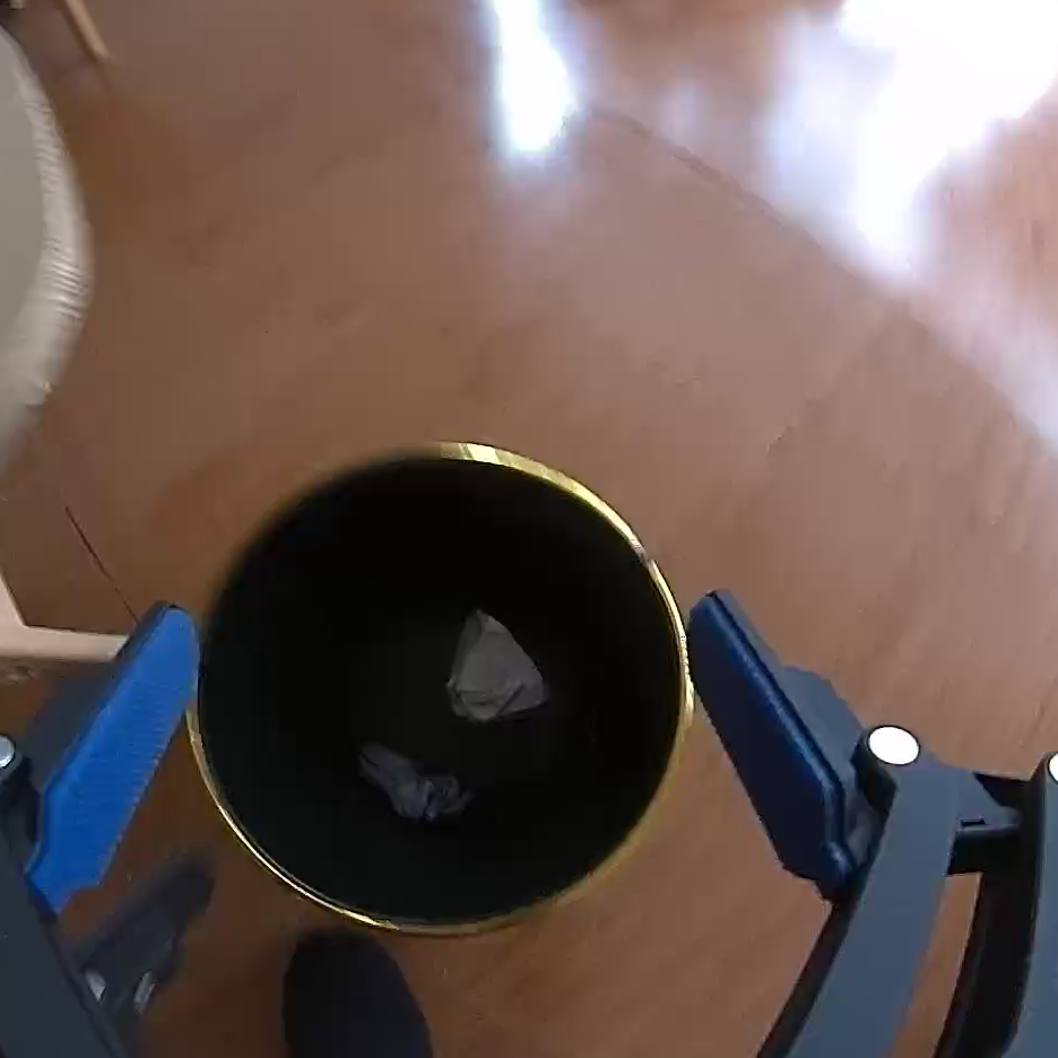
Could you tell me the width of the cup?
65 mm
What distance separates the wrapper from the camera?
468 mm
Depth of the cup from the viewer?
502 mm
